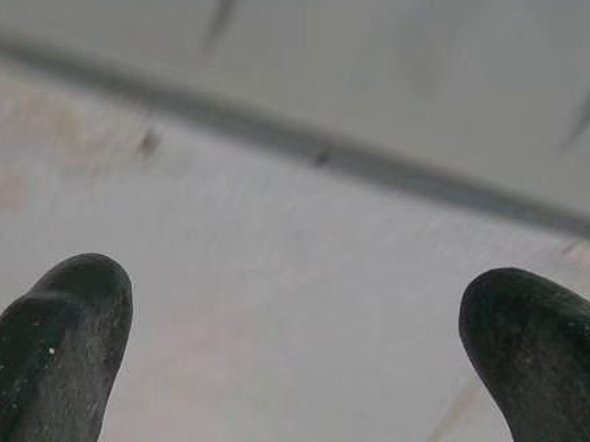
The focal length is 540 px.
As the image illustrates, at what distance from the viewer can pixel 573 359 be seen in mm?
72

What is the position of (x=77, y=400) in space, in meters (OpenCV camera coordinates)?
(-0.030, 0.025, 0.071)

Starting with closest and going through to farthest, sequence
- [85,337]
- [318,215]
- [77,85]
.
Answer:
[85,337]
[77,85]
[318,215]

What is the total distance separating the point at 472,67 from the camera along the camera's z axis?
16.7 cm

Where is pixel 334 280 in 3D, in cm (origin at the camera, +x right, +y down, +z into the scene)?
(1.5, 2.3, 20.7)

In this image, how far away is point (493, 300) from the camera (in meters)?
0.093

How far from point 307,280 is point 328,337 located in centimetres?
3.3

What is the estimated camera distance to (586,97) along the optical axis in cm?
18.1

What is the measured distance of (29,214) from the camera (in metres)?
0.165

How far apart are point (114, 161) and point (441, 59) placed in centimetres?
10.2

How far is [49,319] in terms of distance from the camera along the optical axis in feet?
0.222

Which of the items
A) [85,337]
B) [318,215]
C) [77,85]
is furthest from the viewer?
[318,215]

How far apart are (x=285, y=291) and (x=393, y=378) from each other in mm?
79

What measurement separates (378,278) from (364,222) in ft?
0.091

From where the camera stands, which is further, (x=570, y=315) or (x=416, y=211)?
(x=416, y=211)

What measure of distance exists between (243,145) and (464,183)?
8.0 centimetres

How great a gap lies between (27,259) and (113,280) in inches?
3.93

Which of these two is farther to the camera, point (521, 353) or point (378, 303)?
point (378, 303)

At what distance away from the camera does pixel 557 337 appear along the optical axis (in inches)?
3.02

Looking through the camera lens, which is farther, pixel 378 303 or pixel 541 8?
pixel 378 303

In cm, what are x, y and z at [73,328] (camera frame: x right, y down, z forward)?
(-2.9, 1.4, 7.0)

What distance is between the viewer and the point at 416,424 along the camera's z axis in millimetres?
269

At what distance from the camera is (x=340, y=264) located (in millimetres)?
203
